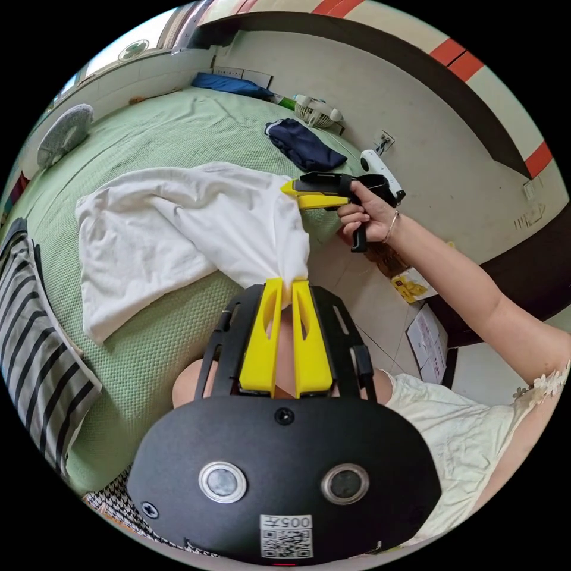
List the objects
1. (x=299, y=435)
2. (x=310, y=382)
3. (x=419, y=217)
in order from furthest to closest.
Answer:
(x=419, y=217) → (x=310, y=382) → (x=299, y=435)

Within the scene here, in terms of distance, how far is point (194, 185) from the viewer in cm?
27.4

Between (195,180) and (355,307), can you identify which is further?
(355,307)

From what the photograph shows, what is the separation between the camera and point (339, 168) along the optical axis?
21.03 inches

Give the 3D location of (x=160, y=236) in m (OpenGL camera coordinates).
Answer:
(-0.245, 0.103, -0.258)

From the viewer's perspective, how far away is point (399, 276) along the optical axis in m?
1.17

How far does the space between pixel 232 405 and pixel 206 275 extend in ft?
0.86

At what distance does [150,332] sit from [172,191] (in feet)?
0.92

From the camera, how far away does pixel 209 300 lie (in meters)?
0.27

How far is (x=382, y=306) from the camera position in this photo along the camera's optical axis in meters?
1.12

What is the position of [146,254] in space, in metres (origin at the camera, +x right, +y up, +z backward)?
(-0.262, 0.065, -0.241)

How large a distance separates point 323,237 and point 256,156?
1.009 ft

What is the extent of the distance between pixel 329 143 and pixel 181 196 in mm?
699

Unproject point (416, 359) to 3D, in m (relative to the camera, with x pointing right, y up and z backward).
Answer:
(1.108, -0.597, -1.106)

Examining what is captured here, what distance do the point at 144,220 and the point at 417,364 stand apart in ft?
6.01

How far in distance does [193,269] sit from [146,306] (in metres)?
0.11

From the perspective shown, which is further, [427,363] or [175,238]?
[427,363]

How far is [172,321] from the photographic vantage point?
0.23 meters

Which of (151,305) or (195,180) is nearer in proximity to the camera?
(151,305)

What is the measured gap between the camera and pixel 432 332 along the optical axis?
51.12 inches

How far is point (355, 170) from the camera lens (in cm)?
58.0

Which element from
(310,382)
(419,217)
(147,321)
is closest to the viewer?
(310,382)

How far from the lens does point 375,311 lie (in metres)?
1.07
